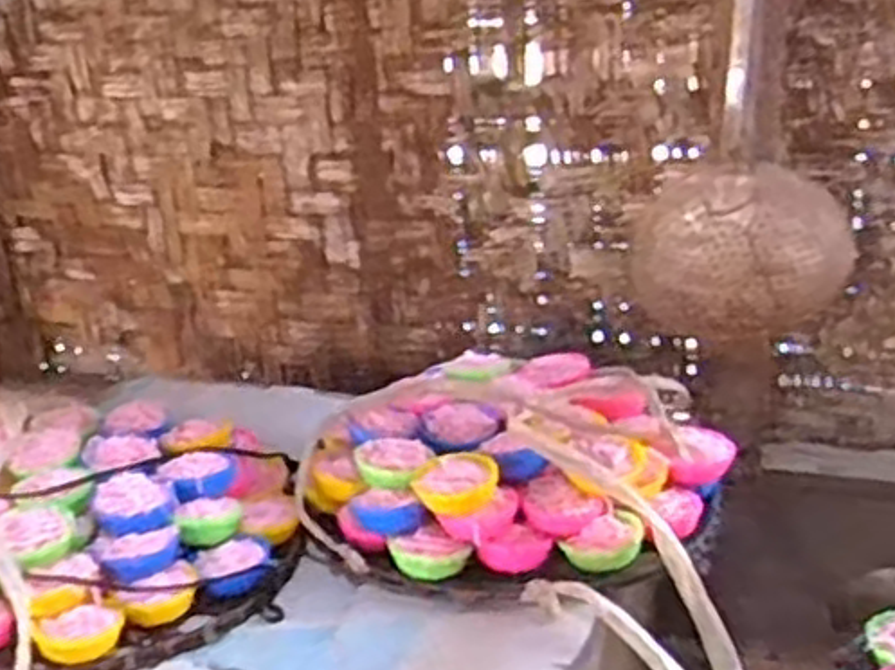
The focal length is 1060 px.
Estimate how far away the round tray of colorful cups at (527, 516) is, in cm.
87.6
